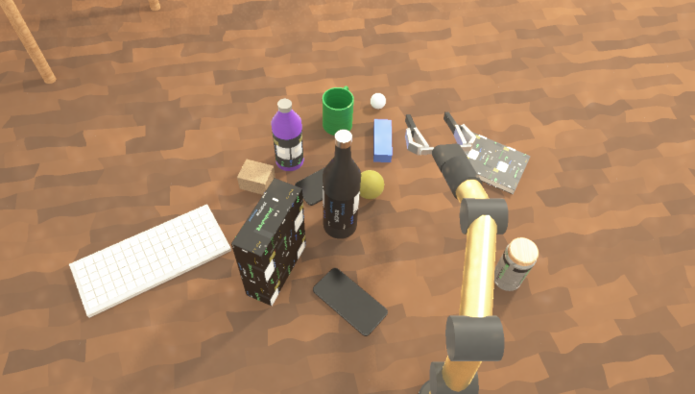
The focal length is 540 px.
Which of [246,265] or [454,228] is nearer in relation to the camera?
[246,265]

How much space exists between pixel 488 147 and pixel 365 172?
1.102ft

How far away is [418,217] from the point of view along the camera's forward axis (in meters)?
1.23

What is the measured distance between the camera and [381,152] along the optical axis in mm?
1297

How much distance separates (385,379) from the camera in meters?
1.02

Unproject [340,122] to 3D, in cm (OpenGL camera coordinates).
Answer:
(-1.7, 18.3, -132.0)

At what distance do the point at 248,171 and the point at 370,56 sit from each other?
543 mm

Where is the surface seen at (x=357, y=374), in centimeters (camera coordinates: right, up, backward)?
(2.0, -33.7, -102.4)

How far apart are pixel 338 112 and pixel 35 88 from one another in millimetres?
802

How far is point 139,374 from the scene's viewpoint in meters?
1.01

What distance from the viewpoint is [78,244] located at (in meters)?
1.16

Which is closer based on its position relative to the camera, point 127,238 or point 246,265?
point 246,265

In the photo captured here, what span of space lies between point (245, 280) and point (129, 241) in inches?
11.71

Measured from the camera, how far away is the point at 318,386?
100.9 cm

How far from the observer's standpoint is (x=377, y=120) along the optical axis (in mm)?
1355

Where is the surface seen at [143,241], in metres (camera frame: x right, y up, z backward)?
(-0.433, -0.095, -1.154)

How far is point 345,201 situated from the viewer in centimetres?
106.9

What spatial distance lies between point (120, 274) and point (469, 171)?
2.394 feet

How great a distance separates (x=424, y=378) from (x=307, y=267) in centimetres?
32.8

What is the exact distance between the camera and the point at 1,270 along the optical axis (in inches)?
44.25
